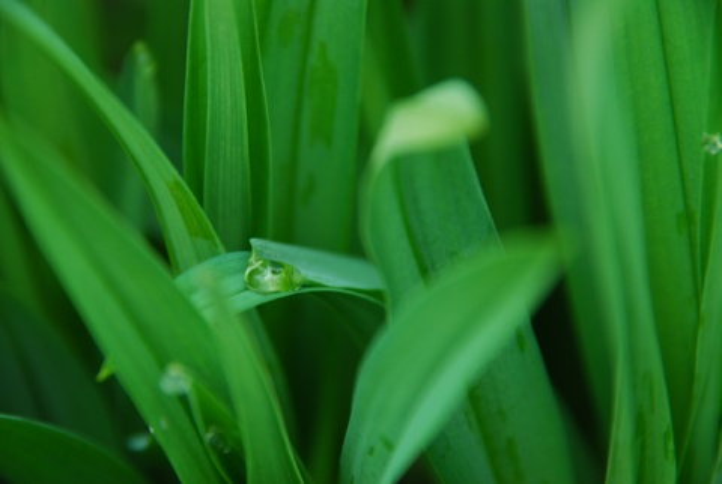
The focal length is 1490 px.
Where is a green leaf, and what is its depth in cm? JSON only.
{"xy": [289, 254], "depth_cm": 17.4}
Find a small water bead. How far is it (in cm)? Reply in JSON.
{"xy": [271, 277], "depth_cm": 17.3}
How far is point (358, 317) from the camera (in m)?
0.19
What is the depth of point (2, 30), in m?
0.21
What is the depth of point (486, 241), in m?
0.17
